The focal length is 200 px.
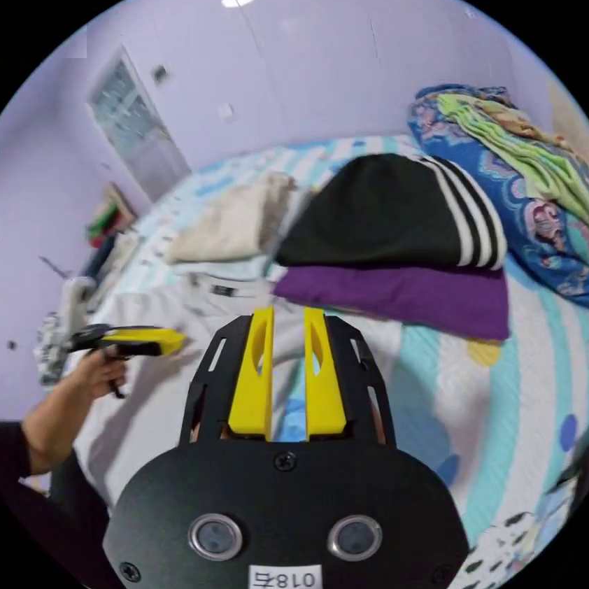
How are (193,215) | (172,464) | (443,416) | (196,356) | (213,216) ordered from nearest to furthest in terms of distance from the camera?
(172,464), (443,416), (196,356), (213,216), (193,215)

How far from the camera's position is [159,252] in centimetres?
61.2

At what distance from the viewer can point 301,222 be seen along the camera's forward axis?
32.2 centimetres

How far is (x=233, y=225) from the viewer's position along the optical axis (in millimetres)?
396

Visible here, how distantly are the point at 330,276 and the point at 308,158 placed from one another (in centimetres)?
78.4

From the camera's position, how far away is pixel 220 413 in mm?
58

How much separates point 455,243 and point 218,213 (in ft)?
1.65

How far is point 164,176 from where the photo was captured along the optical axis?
4.802 feet

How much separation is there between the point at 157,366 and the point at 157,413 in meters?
0.10

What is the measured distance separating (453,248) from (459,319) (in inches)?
3.41

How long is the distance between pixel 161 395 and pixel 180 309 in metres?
0.19

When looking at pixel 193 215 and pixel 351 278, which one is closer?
pixel 351 278

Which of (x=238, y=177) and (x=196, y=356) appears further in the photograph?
(x=238, y=177)

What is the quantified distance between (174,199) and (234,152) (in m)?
0.54

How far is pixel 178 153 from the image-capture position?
4.018ft

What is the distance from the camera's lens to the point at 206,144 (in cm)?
112.9

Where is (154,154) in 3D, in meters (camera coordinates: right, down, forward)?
(-1.248, -1.307, 1.248)

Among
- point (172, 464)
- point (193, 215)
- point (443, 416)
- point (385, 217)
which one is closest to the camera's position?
point (172, 464)

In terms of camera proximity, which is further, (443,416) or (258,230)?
(258,230)

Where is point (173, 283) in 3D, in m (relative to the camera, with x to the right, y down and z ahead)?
(-0.323, -0.033, 0.466)

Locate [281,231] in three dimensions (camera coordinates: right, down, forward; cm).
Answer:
(-2.8, -14.1, 42.3)

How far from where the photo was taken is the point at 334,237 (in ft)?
0.90

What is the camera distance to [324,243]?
0.915ft
